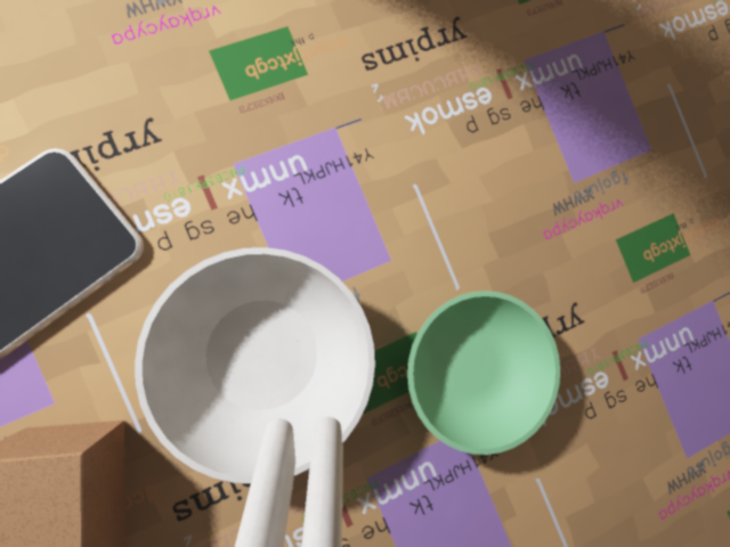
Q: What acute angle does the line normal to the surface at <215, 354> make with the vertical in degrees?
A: around 3°
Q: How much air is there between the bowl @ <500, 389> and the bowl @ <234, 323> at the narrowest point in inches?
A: around 0.9 in
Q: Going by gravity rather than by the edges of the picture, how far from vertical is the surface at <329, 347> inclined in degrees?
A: around 51°
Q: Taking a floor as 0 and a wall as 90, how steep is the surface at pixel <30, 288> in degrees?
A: around 0°
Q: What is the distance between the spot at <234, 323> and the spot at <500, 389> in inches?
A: around 6.5 in
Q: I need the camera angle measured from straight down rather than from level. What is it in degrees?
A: around 11°
